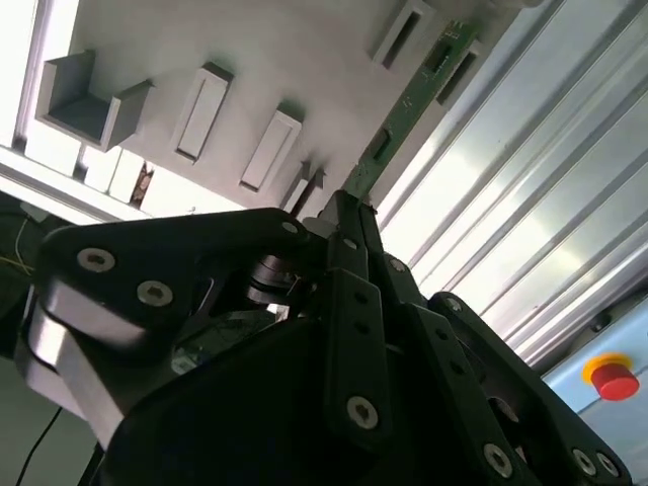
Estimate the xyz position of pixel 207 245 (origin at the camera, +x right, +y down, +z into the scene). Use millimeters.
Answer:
(-27, 1, 93)

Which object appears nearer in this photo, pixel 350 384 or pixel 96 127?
pixel 350 384

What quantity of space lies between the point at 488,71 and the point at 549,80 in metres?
0.04

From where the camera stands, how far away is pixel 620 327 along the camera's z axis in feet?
0.99

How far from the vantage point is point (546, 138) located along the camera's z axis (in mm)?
256

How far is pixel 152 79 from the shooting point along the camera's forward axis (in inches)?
9.17

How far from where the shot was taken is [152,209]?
287mm

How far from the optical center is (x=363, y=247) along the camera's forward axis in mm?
131

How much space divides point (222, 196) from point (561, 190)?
235 millimetres

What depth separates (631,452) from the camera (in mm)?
384

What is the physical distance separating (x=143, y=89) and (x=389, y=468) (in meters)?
0.23

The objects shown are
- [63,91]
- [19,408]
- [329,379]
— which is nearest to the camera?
[329,379]

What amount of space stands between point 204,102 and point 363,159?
11.2 centimetres

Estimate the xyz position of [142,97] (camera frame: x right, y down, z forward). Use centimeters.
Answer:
(-10.5, -8.3, 23.1)

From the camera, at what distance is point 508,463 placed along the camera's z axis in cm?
6.7

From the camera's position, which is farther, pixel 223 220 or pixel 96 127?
pixel 96 127

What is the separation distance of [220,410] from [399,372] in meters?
0.04

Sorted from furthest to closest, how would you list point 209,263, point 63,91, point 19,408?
point 19,408 → point 63,91 → point 209,263

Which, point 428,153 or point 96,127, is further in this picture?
point 428,153

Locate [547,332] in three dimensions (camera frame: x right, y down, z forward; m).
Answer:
(0.195, 0.080, 0.345)

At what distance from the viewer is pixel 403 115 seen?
0.17 m

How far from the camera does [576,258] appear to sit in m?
0.30

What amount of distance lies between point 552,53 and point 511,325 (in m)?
0.21
